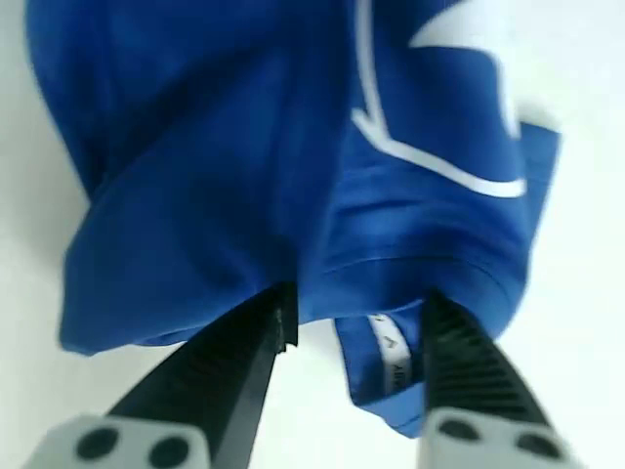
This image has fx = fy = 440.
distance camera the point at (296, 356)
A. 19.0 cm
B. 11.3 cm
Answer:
A. 19.0 cm
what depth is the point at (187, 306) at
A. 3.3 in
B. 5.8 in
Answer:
B. 5.8 in
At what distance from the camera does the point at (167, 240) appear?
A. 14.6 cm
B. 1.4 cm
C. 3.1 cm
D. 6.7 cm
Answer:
A. 14.6 cm
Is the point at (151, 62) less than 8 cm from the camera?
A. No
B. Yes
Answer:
A. No
